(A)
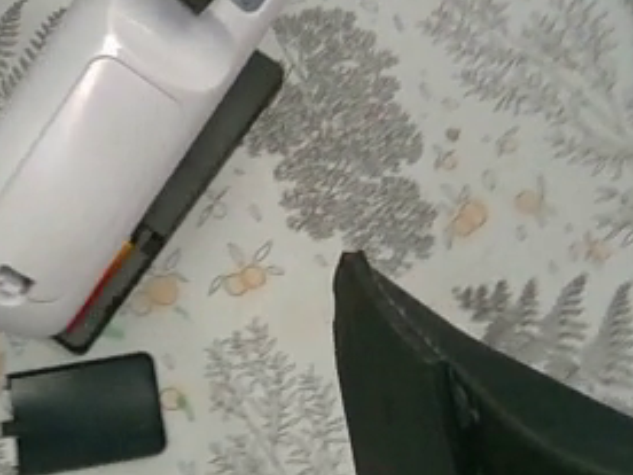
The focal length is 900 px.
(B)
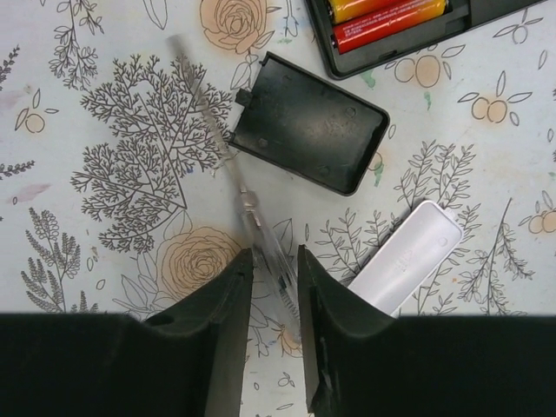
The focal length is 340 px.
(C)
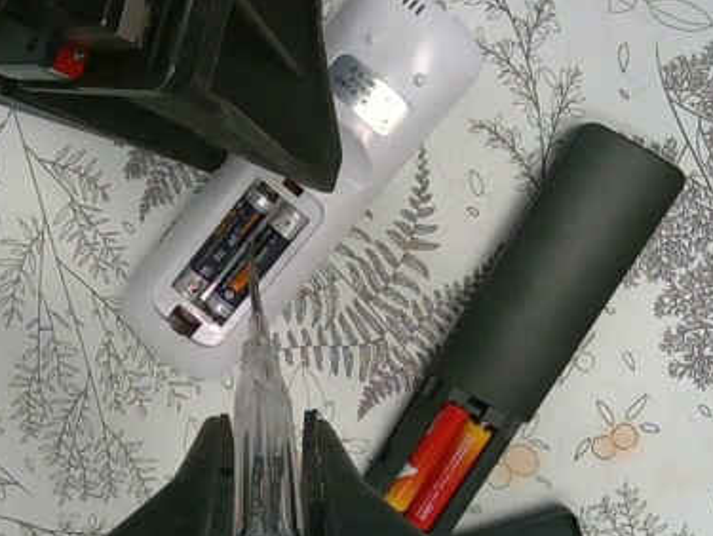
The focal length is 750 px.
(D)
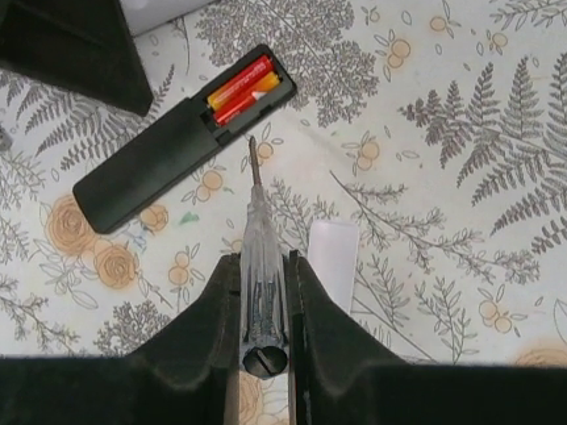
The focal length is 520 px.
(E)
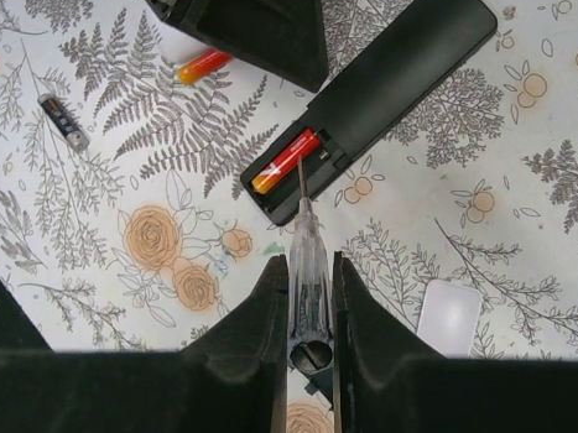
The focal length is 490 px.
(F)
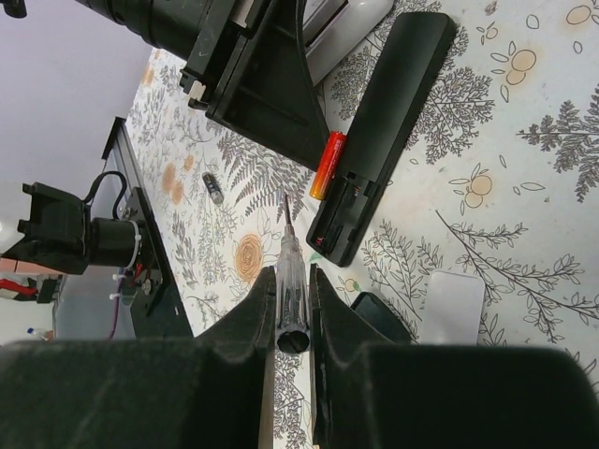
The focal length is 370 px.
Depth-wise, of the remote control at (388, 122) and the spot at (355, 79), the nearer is the remote control at (388, 122).
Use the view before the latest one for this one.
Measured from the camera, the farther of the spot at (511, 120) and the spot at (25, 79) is the spot at (25, 79).
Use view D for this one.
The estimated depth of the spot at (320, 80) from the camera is 12 inches.
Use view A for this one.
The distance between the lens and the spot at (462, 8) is 17 inches.
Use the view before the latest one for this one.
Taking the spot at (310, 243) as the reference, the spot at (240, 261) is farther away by 5 inches.
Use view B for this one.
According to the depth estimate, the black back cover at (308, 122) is 6 inches from the camera.
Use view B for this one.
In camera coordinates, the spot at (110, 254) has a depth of 6 inches.
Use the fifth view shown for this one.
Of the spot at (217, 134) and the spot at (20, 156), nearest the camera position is the spot at (217, 134).
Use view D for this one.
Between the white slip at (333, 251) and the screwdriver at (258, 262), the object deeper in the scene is the white slip.
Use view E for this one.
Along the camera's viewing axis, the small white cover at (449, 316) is 9 inches out.
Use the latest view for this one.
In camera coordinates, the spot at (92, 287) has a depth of 26 inches.
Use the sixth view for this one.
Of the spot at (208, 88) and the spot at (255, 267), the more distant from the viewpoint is the spot at (255, 267).
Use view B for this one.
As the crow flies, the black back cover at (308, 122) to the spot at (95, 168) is 4 inches.
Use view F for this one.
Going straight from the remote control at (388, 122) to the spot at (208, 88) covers 4 inches.
